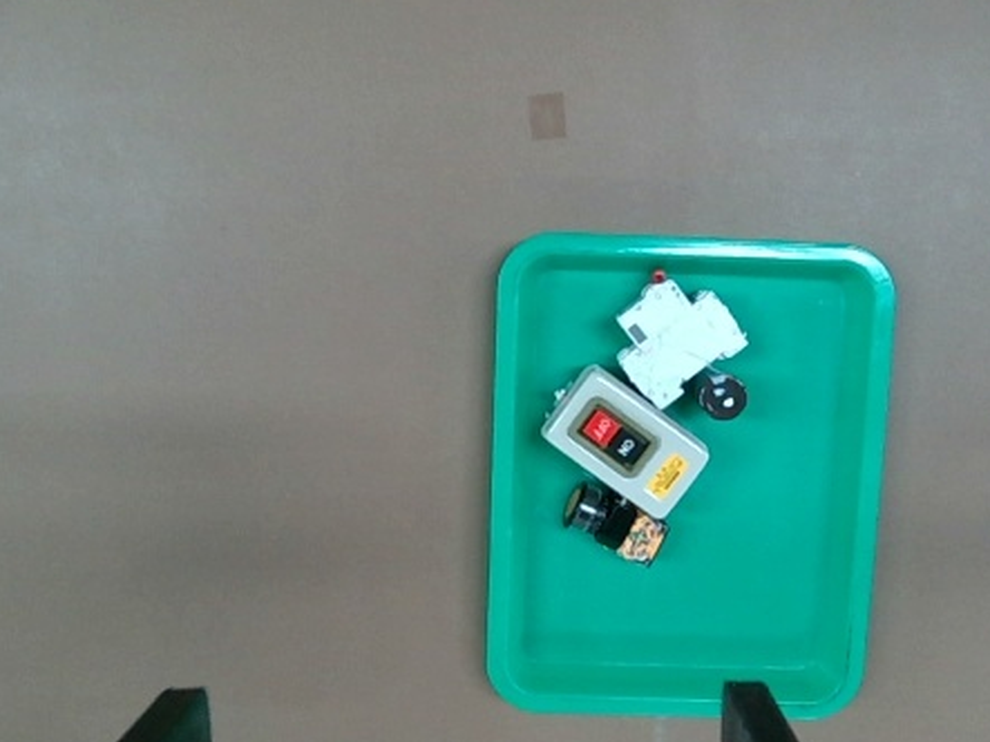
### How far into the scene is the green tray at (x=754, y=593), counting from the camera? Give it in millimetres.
620 mm

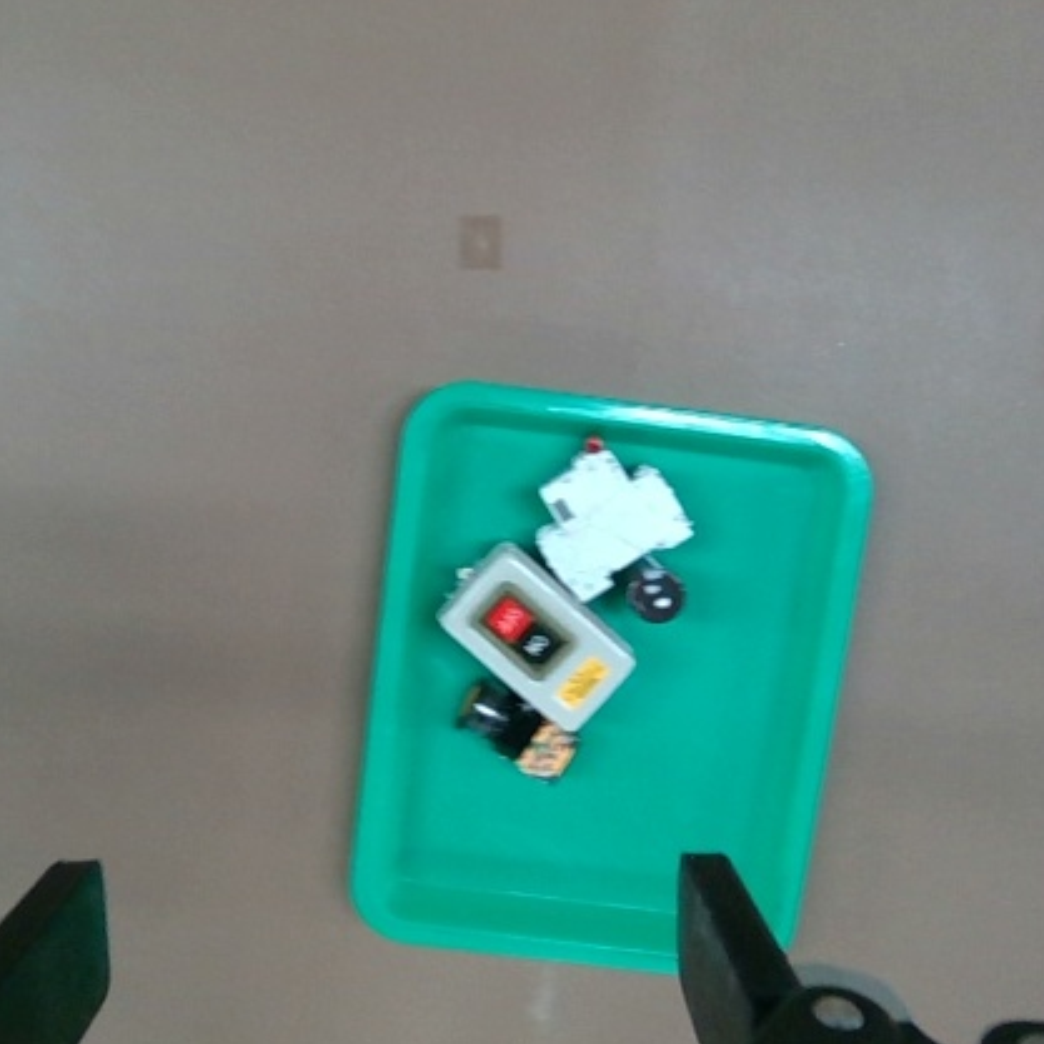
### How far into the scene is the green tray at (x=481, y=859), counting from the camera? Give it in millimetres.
593 mm

